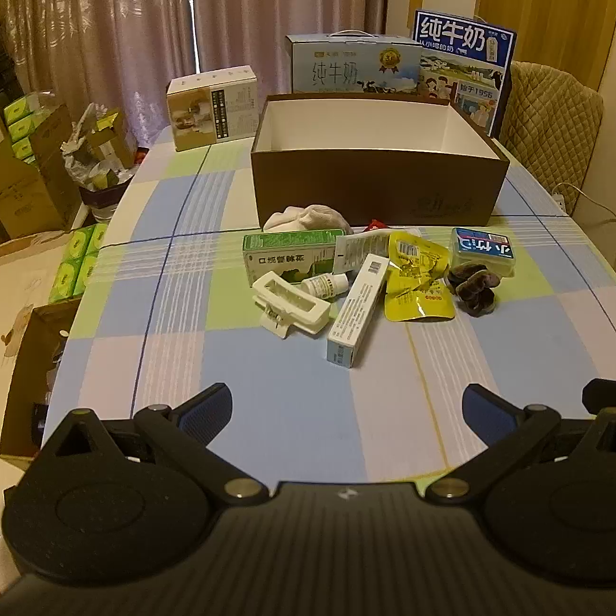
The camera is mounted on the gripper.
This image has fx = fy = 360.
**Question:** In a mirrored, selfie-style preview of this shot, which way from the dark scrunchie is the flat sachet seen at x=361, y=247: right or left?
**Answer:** right

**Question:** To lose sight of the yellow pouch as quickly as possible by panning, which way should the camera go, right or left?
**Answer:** left

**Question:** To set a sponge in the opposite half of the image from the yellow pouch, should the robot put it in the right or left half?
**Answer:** left

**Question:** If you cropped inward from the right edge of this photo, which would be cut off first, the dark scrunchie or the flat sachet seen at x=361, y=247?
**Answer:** the dark scrunchie

